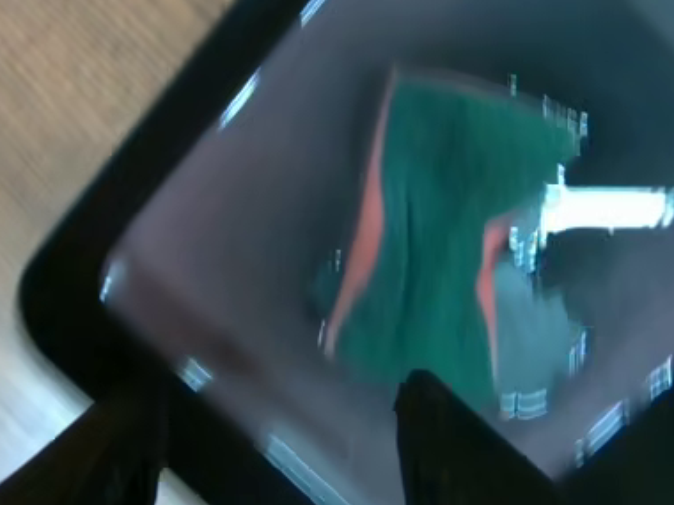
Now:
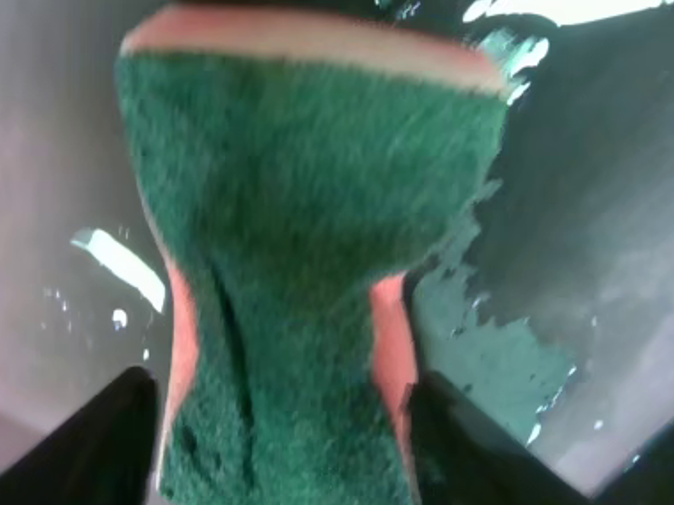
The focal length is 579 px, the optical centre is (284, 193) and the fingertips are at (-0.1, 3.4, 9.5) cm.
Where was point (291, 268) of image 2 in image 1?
[462, 195]
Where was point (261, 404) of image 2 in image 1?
[422, 281]
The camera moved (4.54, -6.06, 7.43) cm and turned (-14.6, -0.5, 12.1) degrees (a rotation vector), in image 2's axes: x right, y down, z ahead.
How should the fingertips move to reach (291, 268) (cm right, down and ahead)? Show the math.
Match in image 1: (462, 195)
Lens distortion: small
With the camera's turn undone = (462, 195) rotated by (14.6, 0.5, -12.1) degrees = (455, 5)
Disparity in y = 5 − 268 = -263 px
Pixels from centre = 5 − 193 = -188 px
Depth = (focal length × move down − pixels from centre × move ahead) ÷ disparity = (579 × (-6.06) − (-188) × 7.43) ÷ (-263) = (-3508.74 − (-1396.84)) ÷ (-263) = -2111.9 ÷ (-263) = 8.0 cm
Right of the camera = (x − centre x) × depth ÷ focal length = (291 − 284) × 8.0 ÷ 579 = 0.1 cm
Down from the camera = (y − centre y) × depth ÷ focal length = (268 − 193) × 8.0 ÷ 579 = 1.0 cm
Offset = (right, down, depth) − fingertips = (0.1, 1.0, 8.0) − (-0.1, 3.4, 9.5) = (0.2, -2.4, -1.5) cm
Is that point where the fingertips would close? no
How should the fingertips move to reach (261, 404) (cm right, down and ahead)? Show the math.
Match in image 1: (422, 281)
Lens distortion: small
With the camera's turn undone = (422, 281) rotated by (14.6, 0.5, -12.1) degrees = (427, 102)
Disparity in y = 102 − 404 = -302 px
Pixels from centre = 102 − 193 = -91 px
Depth = (focal length × move down − pixels from centre × move ahead) ÷ disparity = (579 × (-6.06) − (-91) × 7.43) ÷ (-302) = (-3508.74 − (-676.13)) ÷ (-302) = -2832.61 ÷ (-302) = 9.4 cm
Right of the camera = (x − centre x) × depth ÷ focal length = (261 − 284) × 9.4 ÷ 579 = -0.4 cm
Down from the camera = (y − centre y) × depth ÷ focal length = (404 − 193) × 9.4 ÷ 579 = 3.4 cm
Offset = (right, down, depth) − fingertips = (-0.4, 3.4, 9.4) − (-0.1, 3.4, 9.5) = (-0.3, 0.0, -0.1) cm
Is that point where the fingertips would close? yes
